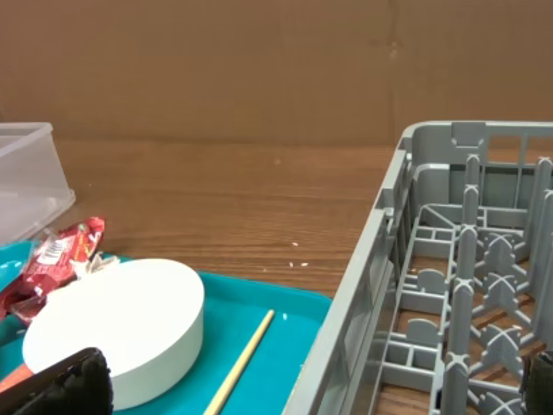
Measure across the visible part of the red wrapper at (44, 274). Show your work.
Real size ≈ 11.6 cm
Edge pixels: (12, 312), (95, 217)
Size in pixels = √((95 - 12)² + (312 - 217)²) = 126 px
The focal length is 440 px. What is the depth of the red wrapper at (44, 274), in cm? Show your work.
Depth = focal length · real size / size in pixels = 440 · 11.6 / 126 = 40.5 cm
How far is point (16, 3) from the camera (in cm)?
72.3
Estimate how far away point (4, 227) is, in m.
0.478
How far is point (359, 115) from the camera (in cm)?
62.6
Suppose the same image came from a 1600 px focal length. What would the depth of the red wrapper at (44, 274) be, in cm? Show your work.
Depth = focal length · real size / size in pixels = 1600 · 11.6 / 126 = 147.3 cm
